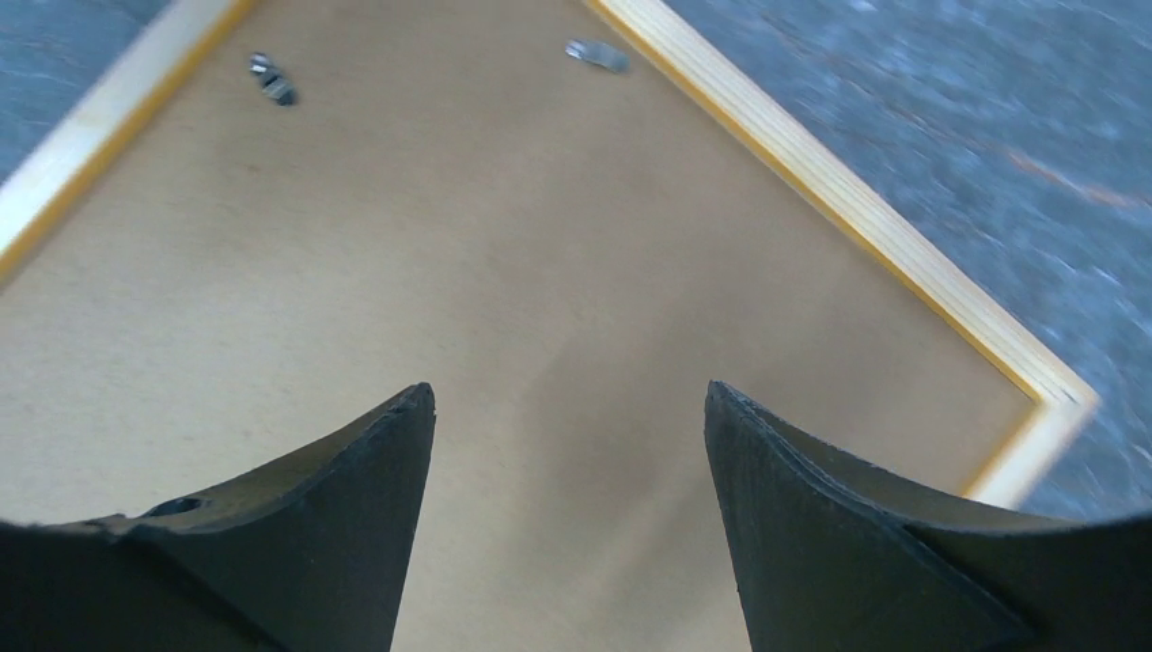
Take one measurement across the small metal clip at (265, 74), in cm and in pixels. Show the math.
Real span ≈ 2.2 cm
Opposite edges: (251, 56), (291, 105)
Apparent span = sqrt((291 - 251)^2 + (105 - 56)^2) = 63 px
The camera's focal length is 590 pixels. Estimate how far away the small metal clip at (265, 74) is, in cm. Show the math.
Depth = focal length * real span / apparent span = 590 * 2.2 / 63 = 20.6 cm
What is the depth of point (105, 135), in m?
0.195
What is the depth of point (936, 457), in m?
0.223
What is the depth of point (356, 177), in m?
0.208
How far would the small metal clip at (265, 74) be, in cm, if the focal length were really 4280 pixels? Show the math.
Depth = focal length * real span / apparent span = 4280 * 2.2 / 63 = 149.5 cm
